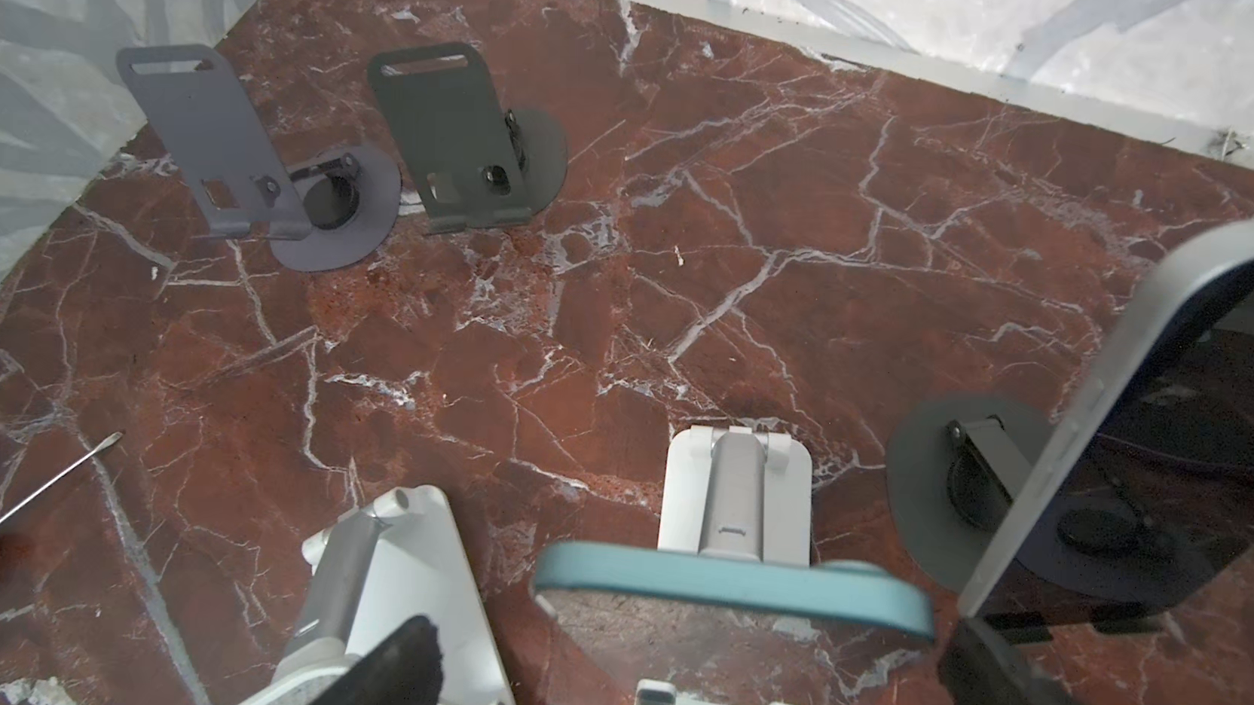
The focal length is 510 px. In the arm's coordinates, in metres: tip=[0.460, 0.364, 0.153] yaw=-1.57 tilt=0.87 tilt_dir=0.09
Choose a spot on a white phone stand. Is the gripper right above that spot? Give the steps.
White phone stand: at (733, 507)
Where the gripper would land: (691, 641)
Gap right in the image ≈ 0.006 m
Gap up in the image ≈ 0.033 m
Image right, in the arm's axes = (cos(yaw), sin(yaw)) = (cos(-1.57), sin(-1.57)) = (0.001, -1.000)
Image up, in the arm's axes = (-sin(yaw), cos(yaw)) = (1.000, 0.001)
Move = gap right × image right + gap up × image up = 0.006 × (0.001, -1.000) + 0.033 × (1.000, 0.001) = (0.033, -0.006) m
Goal = tip + move = (0.460, 0.364) + (0.033, -0.006) = (0.493, 0.358) m
Length of the move = √(0.033² + (-0.006)²) = 0.034 m
Lined up (within 0.02 m)? 0.034 ≥ 0.02, so no
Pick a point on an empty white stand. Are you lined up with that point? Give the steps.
Empty white stand: at (403, 601)
Where the gripper would land: (691, 641)
Gap right in the image ≈ -0.142 m
Gap up in the image ≈ 0.002 m
Image right, in the arm's axes = (cos(yaw), sin(yaw)) = (cos(-1.57), sin(-1.57)) = (0.001, -1.000)
Image up, in the arm's axes = (-sin(yaw), cos(yaw)) = (1.000, 0.001)
Move = gap right × image right + gap up × image up = -0.142 × (0.001, -1.000) + 0.002 × (1.000, 0.001) = (0.002, 0.142) m
Goal = tip + move = (0.460, 0.364) + (0.002, 0.142) = (0.462, 0.506) m
Length of the move = √(0.002² + 0.142²) = 0.142 m
Lined up (within 0.02 m)? 0.142 ≥ 0.02, so no
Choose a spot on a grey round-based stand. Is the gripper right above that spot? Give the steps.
Grey round-based stand: at (925, 489)
Where the gripper would land: (691, 641)
Gap right in the image ≈ 0.090 m
Gap up in the image ≈ 0.046 m
Image right, in the arm's axes = (cos(yaw), sin(yaw)) = (cos(-1.57), sin(-1.57)) = (0.001, -1.000)
Image up, in the arm's axes = (-sin(yaw), cos(yaw)) = (1.000, 0.001)
Move = gap right × image right + gap up × image up = 0.090 × (0.001, -1.000) + 0.046 × (1.000, 0.001) = (0.046, -0.090) m
Goal = tip + move = (0.460, 0.364) + (0.046, -0.090) = (0.506, 0.274) m
Length of the move = √(0.046² + (-0.090)²) = 0.101 m
Lined up (within 0.02 m)? 0.101 ≥ 0.02, so no
